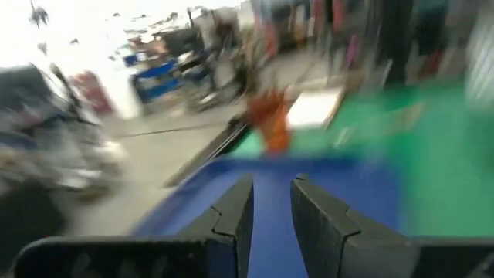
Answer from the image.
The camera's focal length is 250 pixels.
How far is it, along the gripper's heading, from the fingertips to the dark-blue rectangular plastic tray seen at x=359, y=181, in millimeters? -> 234 mm
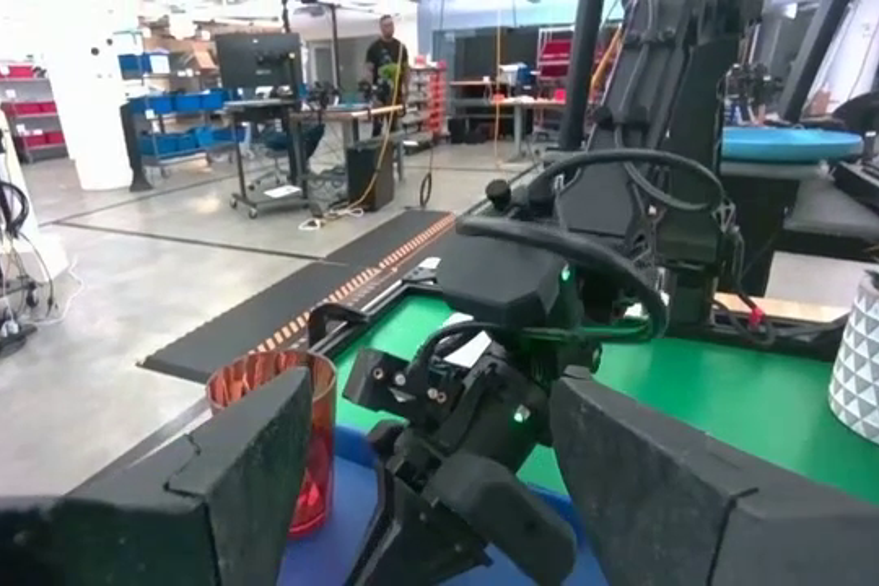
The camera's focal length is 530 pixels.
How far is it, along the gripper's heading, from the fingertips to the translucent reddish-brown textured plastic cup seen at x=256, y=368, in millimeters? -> 293 mm
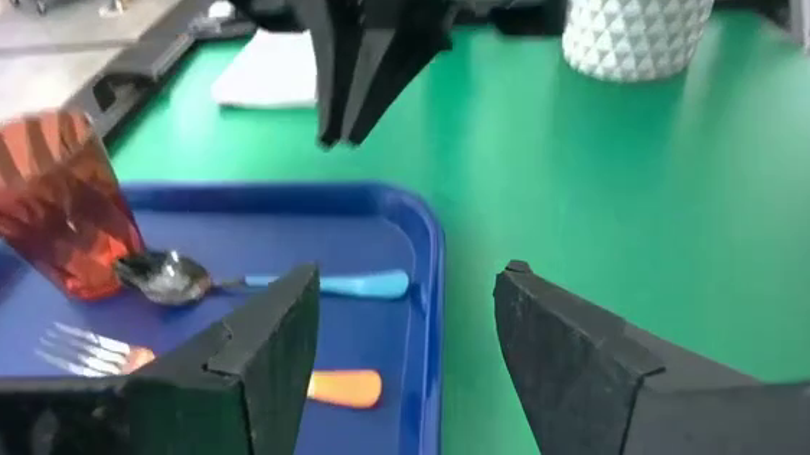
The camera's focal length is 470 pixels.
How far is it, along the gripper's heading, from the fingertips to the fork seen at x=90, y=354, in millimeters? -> 170 mm
